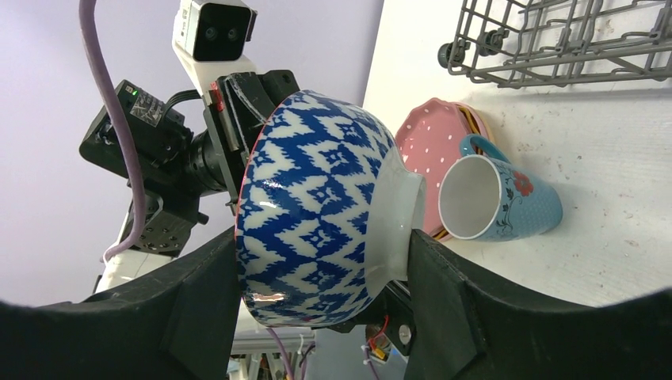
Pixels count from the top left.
[request] If x were measured rightward from the left edge, which of the light-blue mug and the image centre would have the higher x, the centre or the object?
[reply] The object
[request] If you pull the light-blue mug toward the centre of the photo, on which side of it are you, left or right?
[reply] Left
